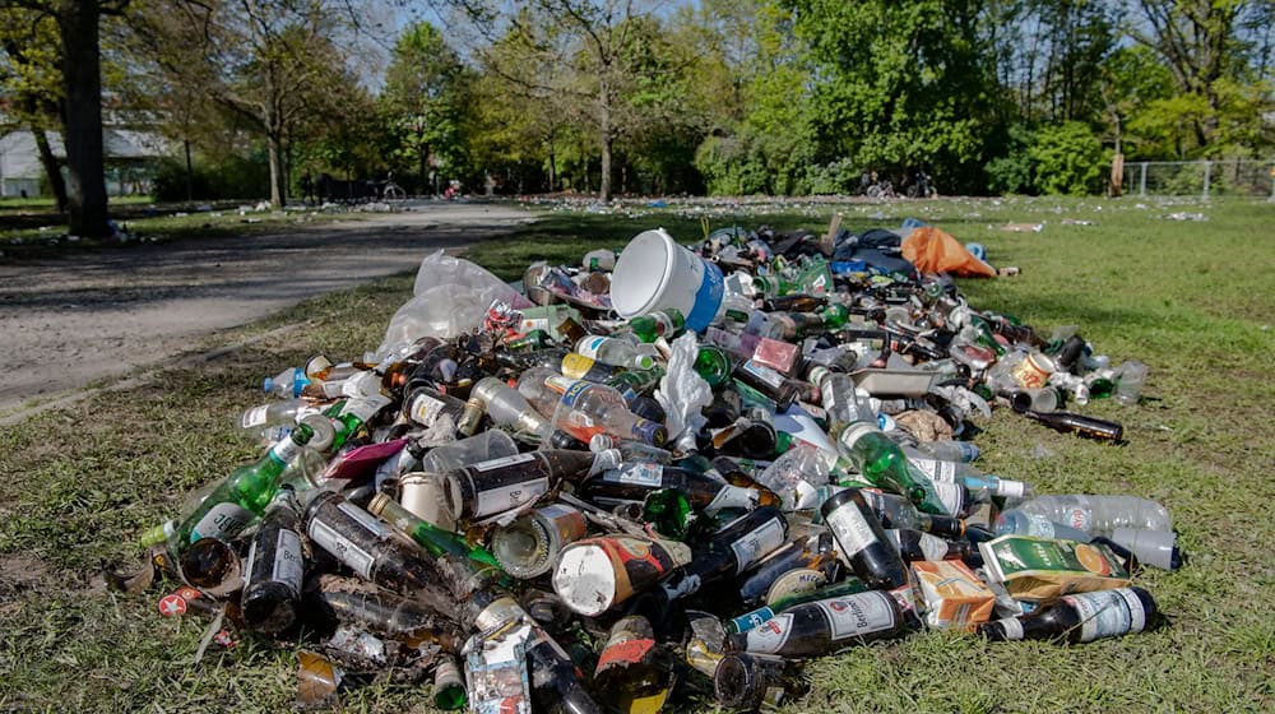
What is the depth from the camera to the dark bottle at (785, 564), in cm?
226.0
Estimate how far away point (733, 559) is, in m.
2.26
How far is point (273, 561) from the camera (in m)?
1.97
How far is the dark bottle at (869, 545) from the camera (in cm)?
224.0
